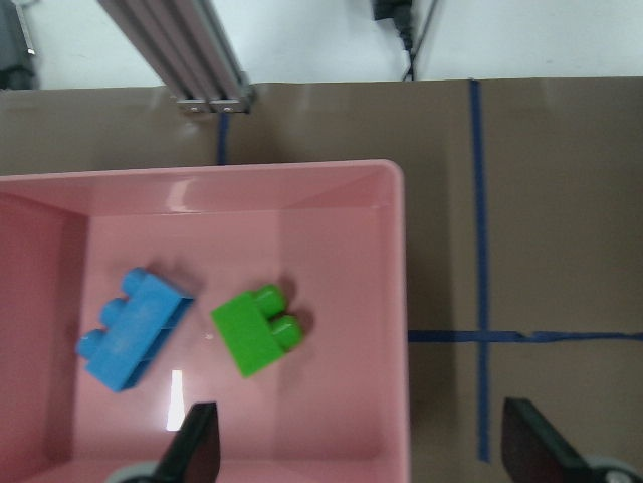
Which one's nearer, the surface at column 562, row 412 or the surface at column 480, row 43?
The surface at column 562, row 412
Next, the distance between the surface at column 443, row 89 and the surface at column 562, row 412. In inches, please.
12.0 inches
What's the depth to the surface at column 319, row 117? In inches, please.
17.5 inches
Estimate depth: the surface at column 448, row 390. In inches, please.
15.9 inches
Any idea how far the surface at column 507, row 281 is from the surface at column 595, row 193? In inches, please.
4.4 inches
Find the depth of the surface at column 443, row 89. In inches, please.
17.3 inches
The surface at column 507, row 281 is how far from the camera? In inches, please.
16.2 inches
